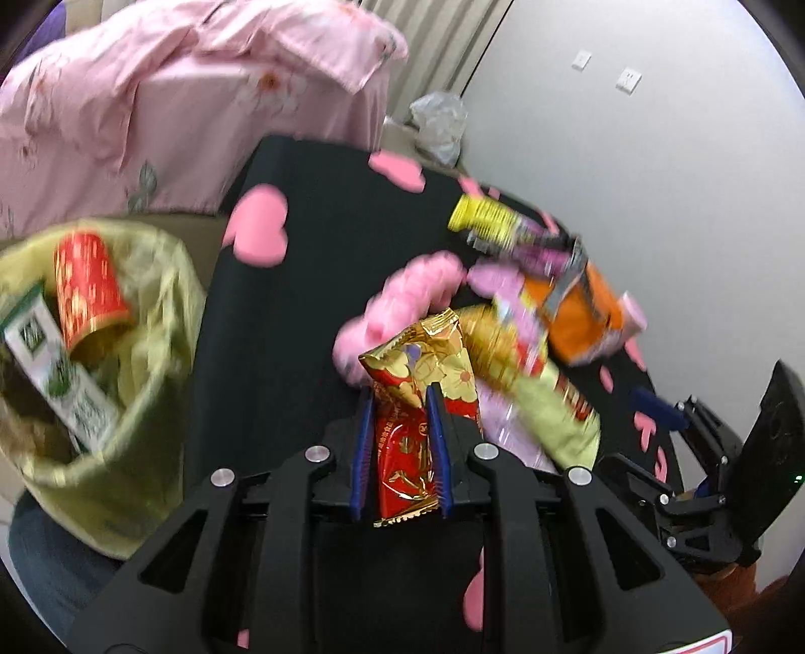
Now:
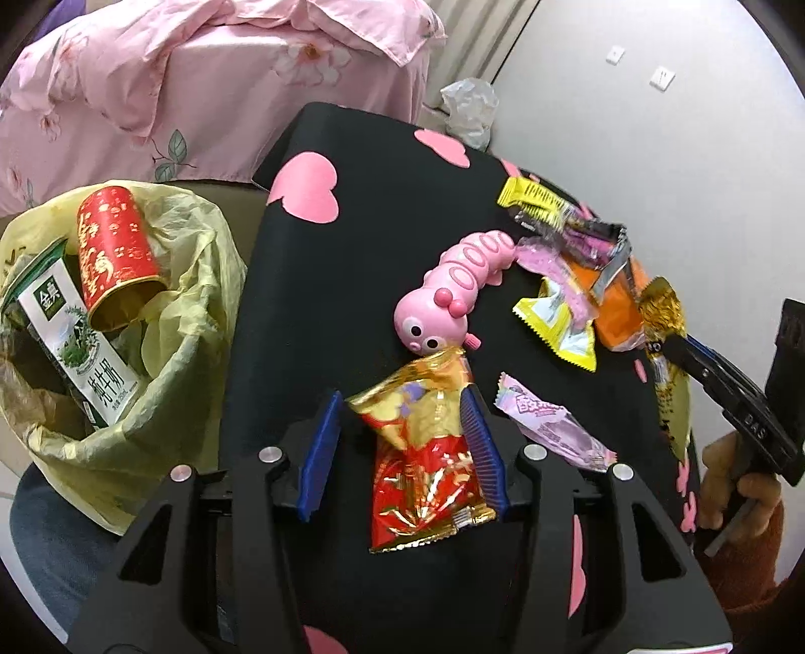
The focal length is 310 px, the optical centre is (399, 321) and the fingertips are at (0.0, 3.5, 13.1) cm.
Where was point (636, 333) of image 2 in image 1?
[595, 344]
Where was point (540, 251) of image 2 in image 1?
[493, 270]
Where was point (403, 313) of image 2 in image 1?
[339, 350]
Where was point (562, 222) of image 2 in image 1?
[513, 240]
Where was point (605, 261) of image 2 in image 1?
[558, 275]
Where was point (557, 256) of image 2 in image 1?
[509, 275]
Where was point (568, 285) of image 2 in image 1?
[519, 303]
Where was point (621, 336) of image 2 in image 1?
[579, 349]
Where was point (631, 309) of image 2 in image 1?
[589, 320]
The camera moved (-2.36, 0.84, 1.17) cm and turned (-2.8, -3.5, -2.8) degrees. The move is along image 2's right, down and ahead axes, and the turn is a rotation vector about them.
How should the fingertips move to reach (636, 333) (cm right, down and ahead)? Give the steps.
Match in image 1: (595, 344)
Lens distortion: too large to triangulate
Depth by eye: about 22.5 cm
Right of the camera: about 22.0 cm
Down from the camera: about 1.2 cm
From the fingertips = (right, down, depth) - fingertips = (22.0, 1.2, 22.5) - (0.0, 3.5, 13.1) = (22.0, -2.3, 9.4) cm
Between the fingers? no
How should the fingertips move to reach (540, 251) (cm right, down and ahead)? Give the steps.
Match in image 1: (493, 270)
Lens distortion: too large to triangulate
Depth by eye: about 25.0 cm
Right of the camera: about 12.6 cm
Down from the camera: about -6.2 cm
From the fingertips = (right, down, depth) - fingertips = (12.6, -6.2, 25.0) - (0.0, 3.5, 13.1) = (12.6, -9.7, 11.9) cm
Between the fingers? no
